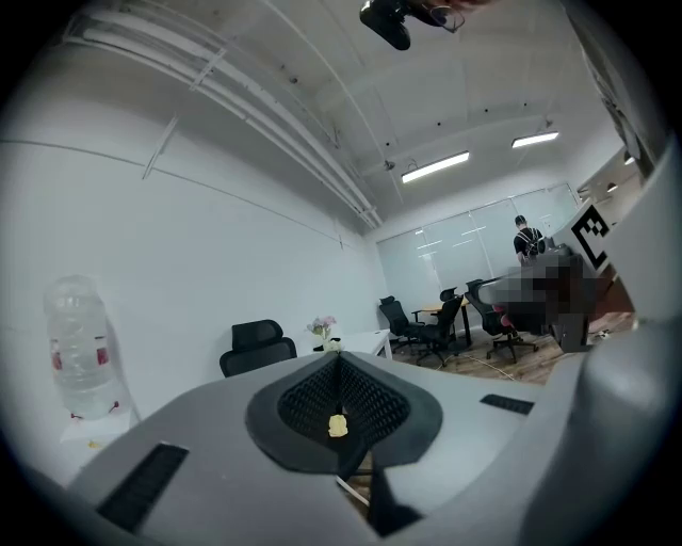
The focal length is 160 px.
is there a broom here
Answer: No
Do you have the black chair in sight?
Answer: Yes
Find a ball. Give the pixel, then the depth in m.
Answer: I can't find the ball in this picture.
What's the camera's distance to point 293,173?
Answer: It's about 1.97 m away.
